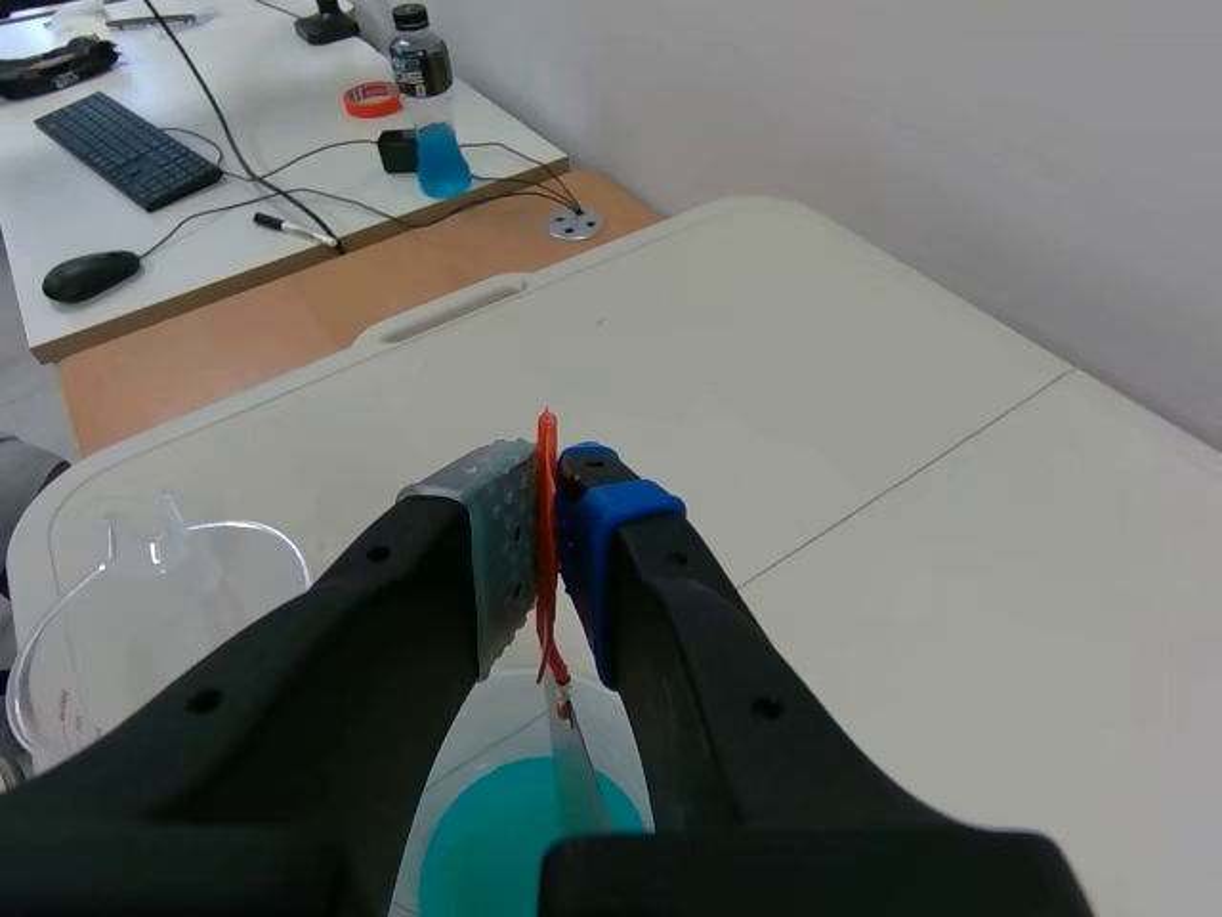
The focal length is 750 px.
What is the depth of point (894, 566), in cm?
35.7
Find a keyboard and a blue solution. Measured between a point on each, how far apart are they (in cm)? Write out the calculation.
Keyboard: at (134, 153), depth: about 105.9 cm
Blue solution: at (443, 170), depth: about 97.1 cm
Offset in the image plane: about 47.2 cm
Depth offset = 105.9 - 97.1 = 8.8 cm
Distance = sqrt(offset in the image plane^2 + depth offset^2) = sqrt(47.2^2 + 8.8^2) = 48.0 cm
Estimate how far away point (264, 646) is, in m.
0.07
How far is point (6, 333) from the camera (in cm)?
194.3
